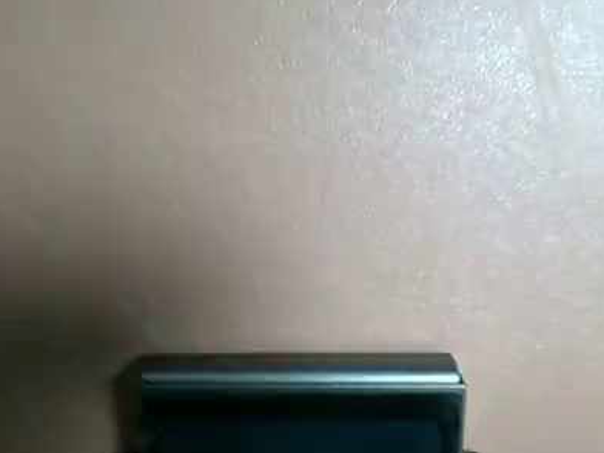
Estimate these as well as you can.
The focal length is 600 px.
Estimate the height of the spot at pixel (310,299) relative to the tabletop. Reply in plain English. Its height is 0 millimetres.
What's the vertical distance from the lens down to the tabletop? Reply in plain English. It's 131 millimetres up.
